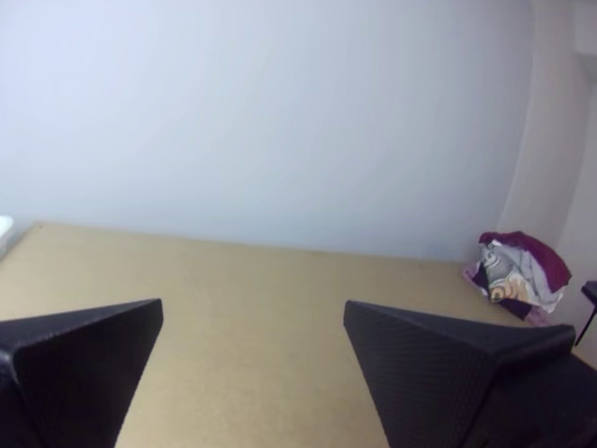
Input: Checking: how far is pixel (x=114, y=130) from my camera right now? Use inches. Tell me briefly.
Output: 21.8 in.
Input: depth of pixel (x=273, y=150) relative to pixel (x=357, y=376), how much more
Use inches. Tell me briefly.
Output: Around 13.7 in, I think.
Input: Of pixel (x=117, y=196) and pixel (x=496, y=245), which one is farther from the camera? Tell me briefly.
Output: The more distant is pixel (x=496, y=245).
